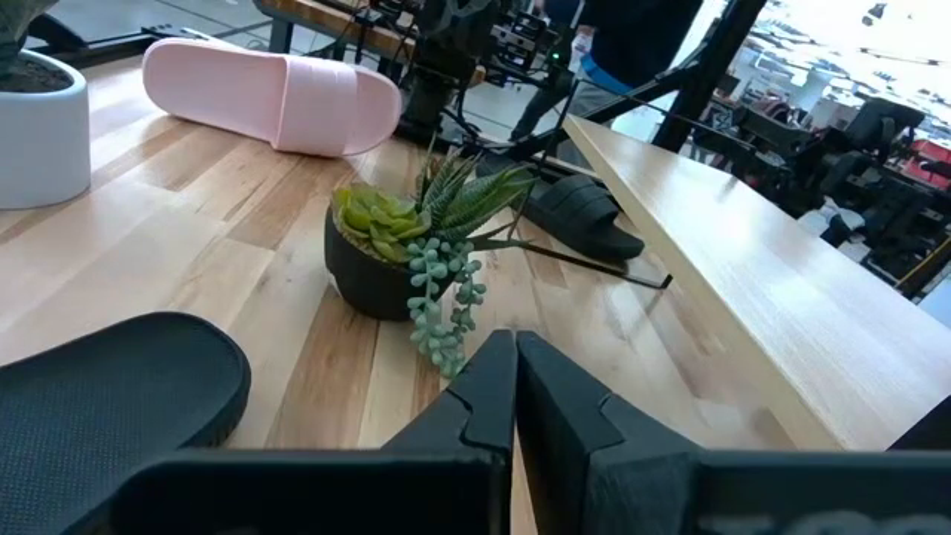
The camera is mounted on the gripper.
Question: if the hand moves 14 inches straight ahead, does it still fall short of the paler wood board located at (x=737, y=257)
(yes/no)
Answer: no

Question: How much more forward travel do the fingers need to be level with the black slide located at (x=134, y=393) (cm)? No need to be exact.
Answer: 7 centimetres

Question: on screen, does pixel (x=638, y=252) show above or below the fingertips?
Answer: above

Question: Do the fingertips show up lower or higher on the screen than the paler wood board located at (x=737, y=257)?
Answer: lower

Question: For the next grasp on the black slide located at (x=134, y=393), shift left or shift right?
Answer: left

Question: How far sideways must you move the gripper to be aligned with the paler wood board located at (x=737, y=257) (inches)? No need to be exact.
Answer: right by 5 inches

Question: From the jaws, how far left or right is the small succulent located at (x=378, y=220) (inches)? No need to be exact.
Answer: left by 3 inches

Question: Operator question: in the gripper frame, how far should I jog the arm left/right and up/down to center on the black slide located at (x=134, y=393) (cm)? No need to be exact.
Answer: left by 16 centimetres, down by 6 centimetres

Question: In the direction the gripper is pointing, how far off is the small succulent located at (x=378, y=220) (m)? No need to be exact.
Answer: 0.20 metres

